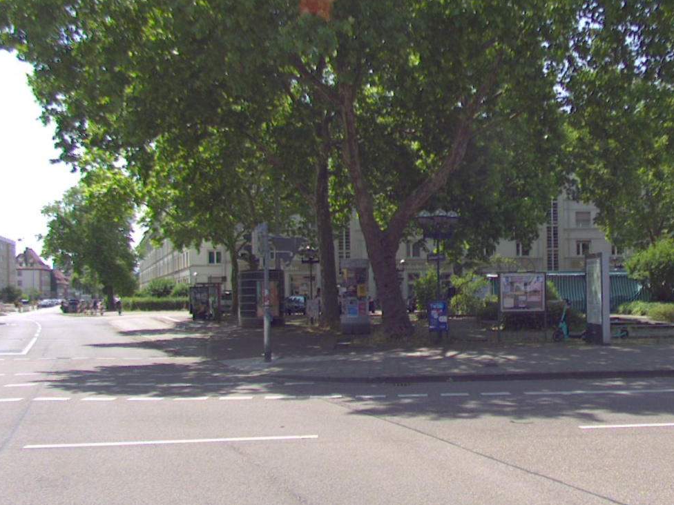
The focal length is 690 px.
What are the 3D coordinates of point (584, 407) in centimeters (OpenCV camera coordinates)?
(365, 222, 968)

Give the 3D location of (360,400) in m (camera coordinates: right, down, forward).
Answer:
(0.41, 2.37, 11.27)

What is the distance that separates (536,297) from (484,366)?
5208 mm

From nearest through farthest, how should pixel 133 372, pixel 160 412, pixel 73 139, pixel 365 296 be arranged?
pixel 160 412
pixel 133 372
pixel 365 296
pixel 73 139

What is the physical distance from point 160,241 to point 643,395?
41.8m

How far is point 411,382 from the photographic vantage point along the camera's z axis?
12916 mm

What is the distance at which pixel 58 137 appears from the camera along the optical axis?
30859 mm

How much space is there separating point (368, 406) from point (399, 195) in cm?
2372

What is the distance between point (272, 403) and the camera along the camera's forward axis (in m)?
11.1

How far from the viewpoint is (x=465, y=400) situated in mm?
10755

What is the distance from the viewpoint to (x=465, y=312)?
35816 mm

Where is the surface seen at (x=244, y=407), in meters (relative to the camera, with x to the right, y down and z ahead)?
(-1.34, 2.25, 10.44)

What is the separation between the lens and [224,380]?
15239mm

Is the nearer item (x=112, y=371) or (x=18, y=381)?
(x=18, y=381)

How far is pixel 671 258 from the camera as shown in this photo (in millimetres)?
33757

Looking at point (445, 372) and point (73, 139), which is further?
point (73, 139)

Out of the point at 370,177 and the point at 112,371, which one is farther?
the point at 370,177

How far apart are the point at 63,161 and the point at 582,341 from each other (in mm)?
21258

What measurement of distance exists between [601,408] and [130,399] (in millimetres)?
7577

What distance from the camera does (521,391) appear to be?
39.3ft

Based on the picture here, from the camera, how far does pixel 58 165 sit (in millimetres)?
29736

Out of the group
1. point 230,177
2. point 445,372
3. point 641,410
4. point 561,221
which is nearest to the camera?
point 641,410

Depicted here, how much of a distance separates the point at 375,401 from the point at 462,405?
1.55m
